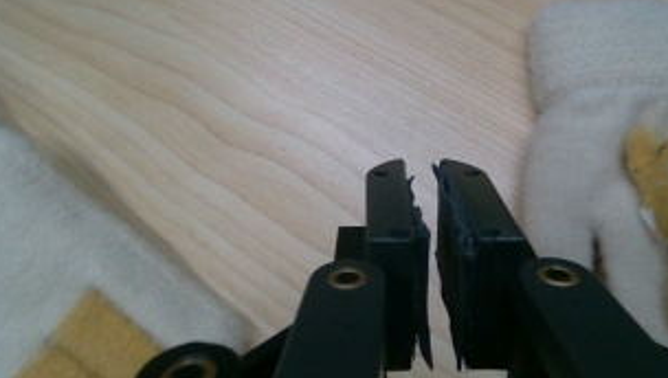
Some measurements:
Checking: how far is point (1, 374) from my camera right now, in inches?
5.9 in
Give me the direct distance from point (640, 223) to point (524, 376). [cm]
10.7 cm
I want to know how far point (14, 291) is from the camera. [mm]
154 mm
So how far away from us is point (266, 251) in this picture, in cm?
17.3 cm
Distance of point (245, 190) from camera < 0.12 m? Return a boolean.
false
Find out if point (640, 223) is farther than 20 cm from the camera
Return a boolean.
false
